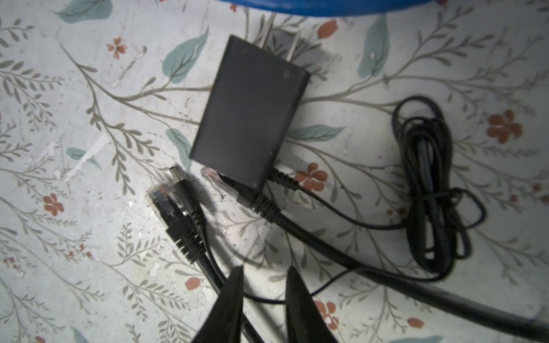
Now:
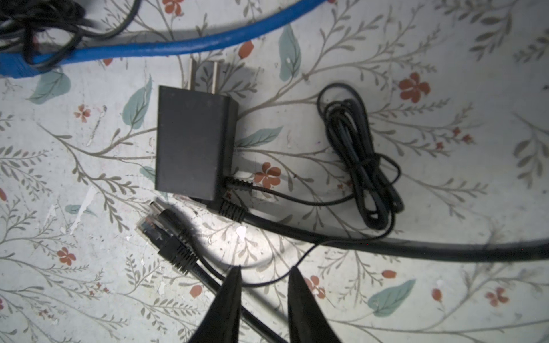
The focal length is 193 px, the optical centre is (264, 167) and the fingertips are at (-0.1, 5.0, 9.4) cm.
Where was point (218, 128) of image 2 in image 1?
[288, 108]
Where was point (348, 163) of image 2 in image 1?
[418, 190]
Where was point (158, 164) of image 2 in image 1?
[202, 129]
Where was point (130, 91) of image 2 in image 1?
[180, 39]
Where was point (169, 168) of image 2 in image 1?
[214, 138]
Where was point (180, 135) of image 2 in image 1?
[238, 101]
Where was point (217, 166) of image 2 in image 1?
[272, 151]
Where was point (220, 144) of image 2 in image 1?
[284, 127]
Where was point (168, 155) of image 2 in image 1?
[217, 121]
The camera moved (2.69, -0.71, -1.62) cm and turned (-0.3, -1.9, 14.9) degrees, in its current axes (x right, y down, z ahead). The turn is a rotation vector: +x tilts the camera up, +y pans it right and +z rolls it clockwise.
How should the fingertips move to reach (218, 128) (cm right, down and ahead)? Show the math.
Match in image 1: (288, 108)
Lens distortion: small
Without the rotation = (288, 108) rotated by (0.3, 1.9, -14.9) degrees = (278, 102)
Parallax in x = 278 - 218 = 60 px
Pixels from centre = 278 - 264 = 14 px
Depth = (focal length * move right - pixels from centre * move ahead) / parallax = (193 * 2.69 - 14 * (-1.62)) / 60 = (519.17 - (-22.68)) / 60 = 541.85 / 60 = 9.0 cm
Right of the camera = (x - centre x) * depth / focal length = (218 - 264) * 9.0 / 193 = -2.1 cm
Down from the camera = (y - centre y) * depth / focal length = (128 - 167) * 9.0 / 193 = -1.8 cm
From the fingertips = (right, down, depth) - fingertips = (-2.1, -1.8, 9.0) - (-0.1, 5.0, 9.4) = (-2.0, -6.8, -0.4) cm
Would the fingertips close on that exact spot? no
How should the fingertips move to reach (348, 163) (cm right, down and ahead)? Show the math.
Match in image 1: (418, 190)
Lens distortion: small
Without the rotation = (418, 190) rotated by (0.3, 1.9, -14.9) degrees = (429, 147)
Parallax in x = 429 - 348 = 81 px
Pixels from centre = 429 - 264 = 165 px
Depth = (focal length * move right - pixels from centre * move ahead) / parallax = (193 * 2.69 - 165 * (-1.62)) / 81 = (519.17 - (-267.3)) / 81 = 786.47 / 81 = 9.7 cm
Right of the camera = (x - centre x) * depth / focal length = (348 - 264) * 9.7 / 193 = 4.2 cm
Down from the camera = (y - centre y) * depth / focal length = (163 - 167) * 9.7 / 193 = -0.2 cm
From the fingertips = (right, down, depth) - fingertips = (4.2, -0.2, 9.7) - (-0.1, 5.0, 9.4) = (4.3, -5.2, 0.3) cm
Would the fingertips close on that exact spot? no
